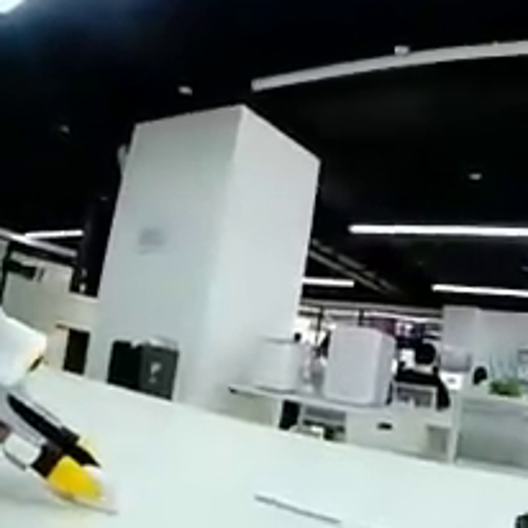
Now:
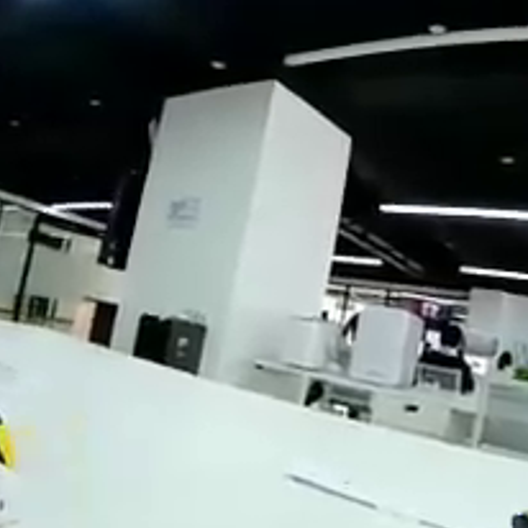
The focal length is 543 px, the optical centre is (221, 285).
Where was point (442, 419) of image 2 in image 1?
[417, 435]
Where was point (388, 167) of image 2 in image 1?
[357, 188]
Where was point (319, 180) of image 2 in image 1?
[288, 203]
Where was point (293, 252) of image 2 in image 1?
[264, 275]
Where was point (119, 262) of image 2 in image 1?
[91, 289]
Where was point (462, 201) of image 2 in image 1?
[432, 219]
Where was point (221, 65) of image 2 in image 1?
[189, 90]
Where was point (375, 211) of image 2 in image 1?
[344, 232]
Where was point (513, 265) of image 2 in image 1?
[485, 280]
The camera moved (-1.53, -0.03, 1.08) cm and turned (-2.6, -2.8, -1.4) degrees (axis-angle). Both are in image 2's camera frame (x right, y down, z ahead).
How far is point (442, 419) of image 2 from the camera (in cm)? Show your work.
Same point in image 1: (417, 435)
Lens distortion: too large to triangulate
Depth ≈ 230.2 cm
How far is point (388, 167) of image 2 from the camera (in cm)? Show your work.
Same point in image 1: (357, 188)
Lens distortion: too large to triangulate
Depth ≈ 467.3 cm
